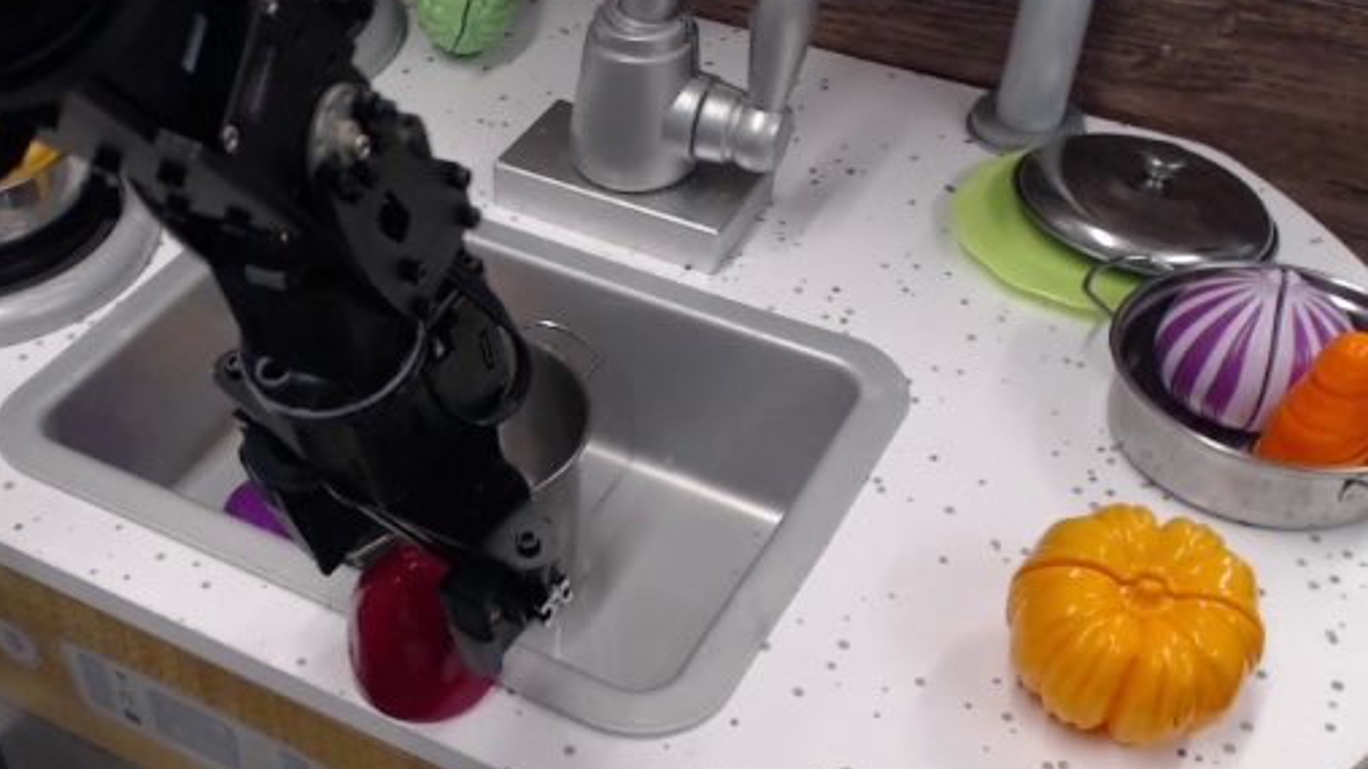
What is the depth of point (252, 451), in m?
0.41
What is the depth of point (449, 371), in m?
0.36
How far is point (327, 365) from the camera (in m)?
0.33
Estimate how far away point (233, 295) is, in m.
0.32
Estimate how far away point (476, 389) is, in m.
0.38
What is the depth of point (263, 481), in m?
0.41
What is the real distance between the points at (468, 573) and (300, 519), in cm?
6.3
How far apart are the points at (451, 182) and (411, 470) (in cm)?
7.3
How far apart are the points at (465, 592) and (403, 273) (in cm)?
9.0
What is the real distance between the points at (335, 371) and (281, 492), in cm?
8.3
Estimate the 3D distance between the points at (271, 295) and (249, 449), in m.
0.10
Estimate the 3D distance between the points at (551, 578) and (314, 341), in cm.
8.8
